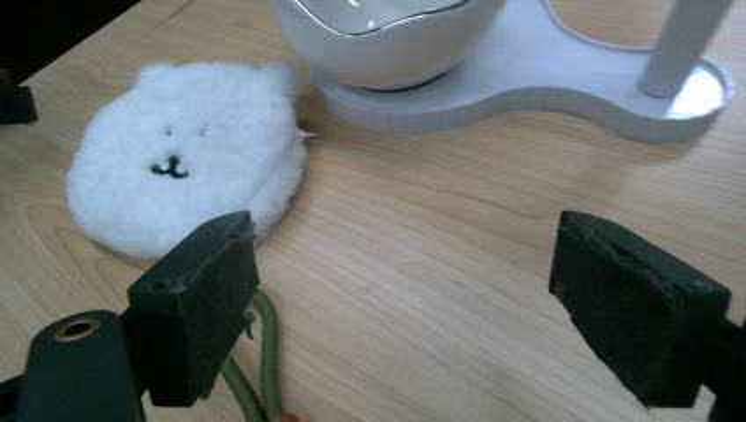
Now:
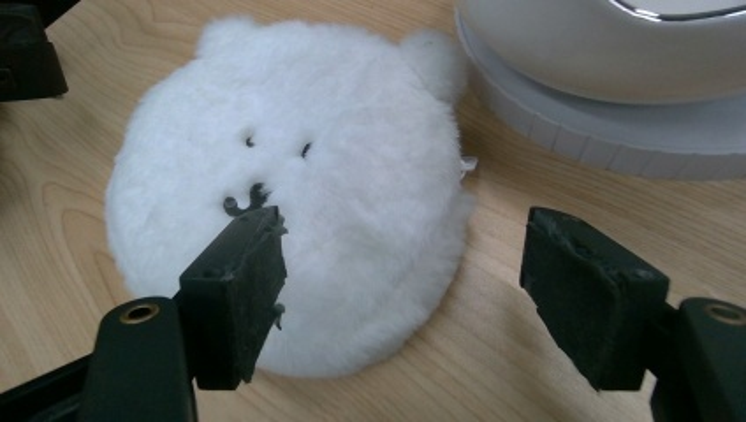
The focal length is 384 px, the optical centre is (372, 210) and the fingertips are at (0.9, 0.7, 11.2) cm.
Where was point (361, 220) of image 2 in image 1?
[233, 160]
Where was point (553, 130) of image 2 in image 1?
[355, 111]
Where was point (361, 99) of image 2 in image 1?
[235, 97]
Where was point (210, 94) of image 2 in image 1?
[143, 107]
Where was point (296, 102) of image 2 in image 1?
[198, 106]
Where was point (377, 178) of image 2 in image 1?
[243, 136]
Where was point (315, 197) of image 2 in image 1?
[209, 156]
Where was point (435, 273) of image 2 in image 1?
[280, 187]
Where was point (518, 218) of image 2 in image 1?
[341, 163]
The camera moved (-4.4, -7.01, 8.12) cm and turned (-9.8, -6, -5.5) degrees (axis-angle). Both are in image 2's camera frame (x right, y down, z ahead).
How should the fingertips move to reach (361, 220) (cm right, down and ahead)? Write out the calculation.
Same point in image 1: (233, 160)
Lens distortion: small
With the camera's turn undone = (233, 160) rotated by (9.8, 6, 5.5) degrees = (281, 82)
Parallax in y = 82 - 220 = -138 px
Pixels from centre = 82 - 210 = -128 px
Depth = (focal length · move down - pixels from centre · move ahead) / parallax = (384 · (-7.01) - (-128) · 8.12) / (-138) = (-2691.84 - (-1039.36)) / (-138) = -1652.48 / (-138) = 12.0 cm
Right of the camera = (x - centre x) · depth / focal length = (361 - 372) · 12.0 / 384 = -0.3 cm
Down from the camera = (y - centre y) · depth / focal length = (220 - 210) · 12.0 / 384 = 0.3 cm
From the fingertips = (right, down, depth) - fingertips = (-0.3, 0.3, 12.0) - (0.9, 0.7, 11.2) = (-1.2, -0.4, 0.8) cm
Would closing now pinch that exact spot? maybe
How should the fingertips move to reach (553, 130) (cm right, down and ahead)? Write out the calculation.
Same point in image 1: (355, 111)
Lens distortion: small
With the camera's turn undone = (355, 111) rotated by (9.8, 6, 5.5) degrees = (409, 37)
Parallax in x = 409 - 553 = -144 px
Pixels from centre = 409 - 372 = 37 px
Depth = (focal length · move right - pixels from centre · move ahead) / parallax = (384 · (-4.4) - 37 · 8.12) / (-144) = (-1689.6 - 300.44) / (-144) = -1990.04 / (-144) = 13.8 cm
Right of the camera = (x - centre x) · depth / focal length = (553 - 372) · 13.8 / 384 = 6.5 cm
Down from the camera = (y - centre y) · depth / focal length = (130 - 210) · 13.8 / 384 = -2.9 cm
From the fingertips = (right, down, depth) - fingertips = (6.5, -2.9, 13.8) - (0.9, 0.7, 11.2) = (5.6, -3.6, 2.6) cm
Would closing now pinch that exact spot? no
